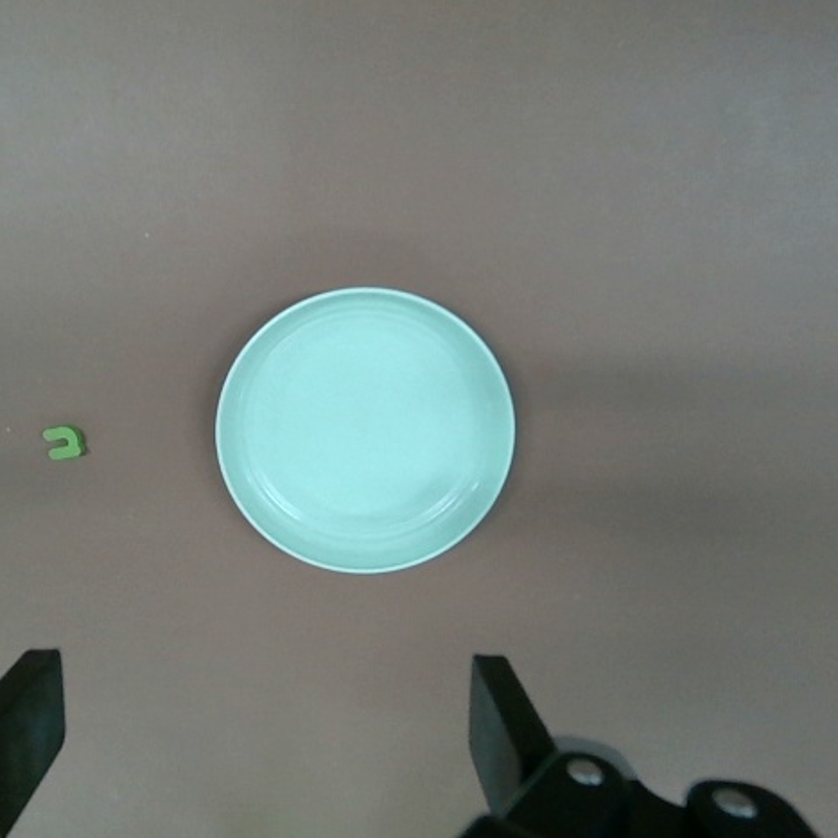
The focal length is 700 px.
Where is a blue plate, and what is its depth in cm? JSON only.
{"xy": [363, 431], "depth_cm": 48.1}
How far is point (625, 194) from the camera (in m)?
0.435
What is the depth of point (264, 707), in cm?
55.5
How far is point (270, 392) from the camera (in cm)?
47.4
